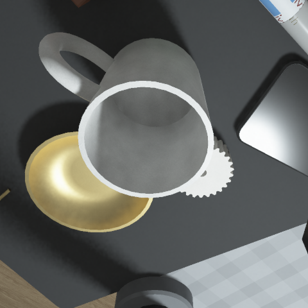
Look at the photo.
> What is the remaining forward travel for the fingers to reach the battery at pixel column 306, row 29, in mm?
132 mm.
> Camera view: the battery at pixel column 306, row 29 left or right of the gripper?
Right.
